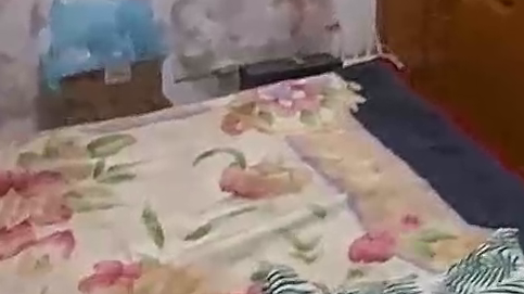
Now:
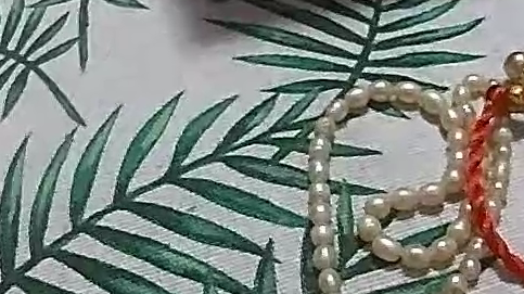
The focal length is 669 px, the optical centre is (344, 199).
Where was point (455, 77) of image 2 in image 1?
out of view
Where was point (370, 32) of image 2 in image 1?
out of view
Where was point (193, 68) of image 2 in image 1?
out of view
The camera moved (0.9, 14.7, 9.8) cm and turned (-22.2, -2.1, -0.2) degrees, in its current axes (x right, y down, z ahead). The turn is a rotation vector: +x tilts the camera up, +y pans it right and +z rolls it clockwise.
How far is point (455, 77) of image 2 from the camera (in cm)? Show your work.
Match in image 1: out of view, so can't triangulate
Estimated depth ≈ 18.3 cm
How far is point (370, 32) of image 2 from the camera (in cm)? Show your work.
Match in image 1: out of view, so can't triangulate
Estimated depth ≈ 19.4 cm
